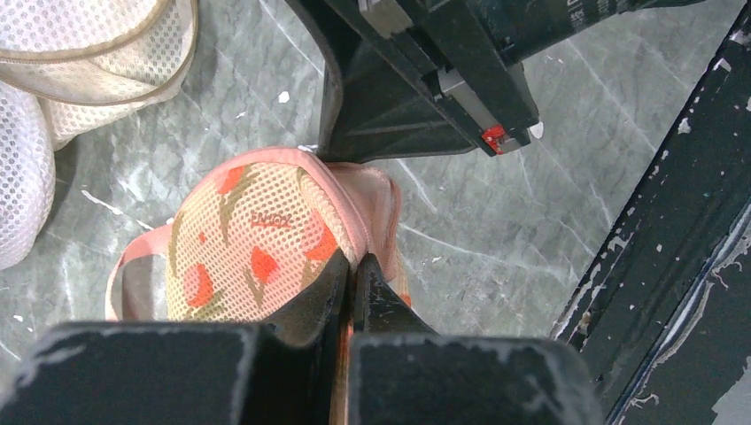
(1) How far must I push the gripper forward so the fingertips line up with the bag at (277, 210)? Use centimeters. Roughly is fine.
Solution: For the fingertips to be even with the bag at (277, 210), the arm must advance 3 centimeters.
(2) How far is the bag at (277, 210) displaced sideways from the gripper fingers? Use centimeters. Roughly is fine.
Solution: The lateral shift required before the jaws line up with the bag at (277, 210) is 4 centimeters left.
(3) What is the Euclidean distance from the gripper fingertips to the pink strap at (147, 245)? Use centimeters. Roughly is fine.
Solution: The pink strap at (147, 245) is located 17 centimeters from the end effector's fingertips.
